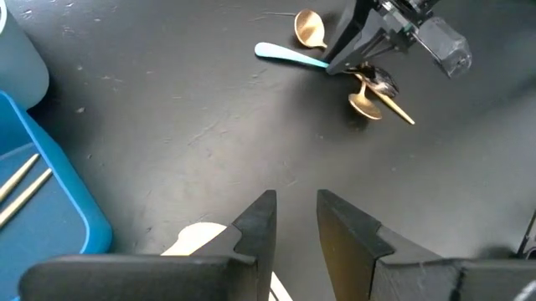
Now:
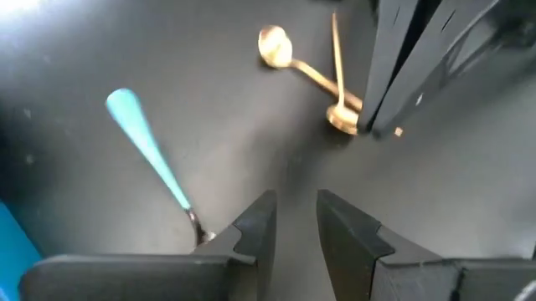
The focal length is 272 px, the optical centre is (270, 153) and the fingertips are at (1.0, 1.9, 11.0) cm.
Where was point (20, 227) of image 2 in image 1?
[71, 168]
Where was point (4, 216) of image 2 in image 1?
[60, 156]
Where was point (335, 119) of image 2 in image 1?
[357, 105]
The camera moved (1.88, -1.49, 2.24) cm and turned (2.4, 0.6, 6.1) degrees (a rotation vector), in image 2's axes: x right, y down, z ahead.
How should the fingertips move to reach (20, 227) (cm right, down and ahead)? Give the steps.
Match in image 1: (71, 168)
Lens distortion: small
Without the rotation = (71, 168) rotated by (-2.4, -0.6, -6.1) degrees = (69, 201)
Parallax in x = 69 - 20 = 49 px
Pixels from centre = 69 - 270 = -201 px
Depth = (focal length · move right - pixels from centre · move ahead) / parallax = (272 · 1.88 - (-201) · 2.24) / 49 = (511.36 - (-450.24)) / 49 = 961.6 / 49 = 19.6 cm
Right of the camera ≈ -18.2 cm
Down from the camera ≈ 5.4 cm
From the fingertips = (right, down, depth) - fingertips = (-18.2, 5.4, 19.6) - (1.0, 1.9, 11.0) = (-19.2, 3.5, 8.6) cm
Is that point where the fingertips would close? no
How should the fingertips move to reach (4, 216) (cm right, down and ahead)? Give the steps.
Match in image 1: (60, 156)
Lens distortion: small
Without the rotation = (60, 156) rotated by (-2.4, -0.6, -6.1) degrees = (57, 190)
Parallax in x = 57 - 4 = 53 px
Pixels from centre = 57 - 270 = -213 px
Depth = (focal length · move right - pixels from centre · move ahead) / parallax = (272 · 1.88 - (-213) · 2.24) / 53 = (511.36 - (-477.12)) / 53 = 988.48 / 53 = 18.7 cm
Right of the camera ≈ -18.5 cm
Down from the camera ≈ 4.4 cm
From the fingertips = (right, down, depth) - fingertips = (-18.5, 4.4, 18.7) - (1.0, 1.9, 11.0) = (-19.5, 2.5, 7.7) cm
Is that point where the fingertips would close? no
